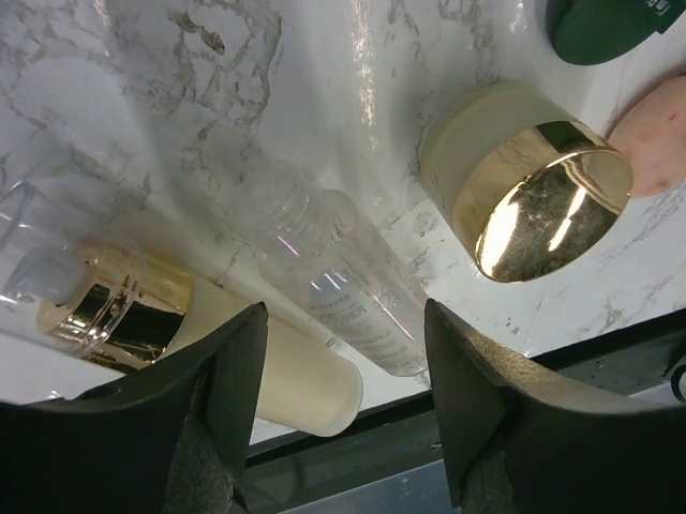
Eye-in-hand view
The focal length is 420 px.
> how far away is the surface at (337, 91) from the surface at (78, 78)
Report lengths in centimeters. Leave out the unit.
7.3
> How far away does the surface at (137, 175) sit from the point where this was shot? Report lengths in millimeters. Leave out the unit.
136
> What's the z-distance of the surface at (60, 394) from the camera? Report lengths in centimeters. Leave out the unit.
20.3
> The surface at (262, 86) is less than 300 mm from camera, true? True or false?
true
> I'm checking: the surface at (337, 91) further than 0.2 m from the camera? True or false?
false
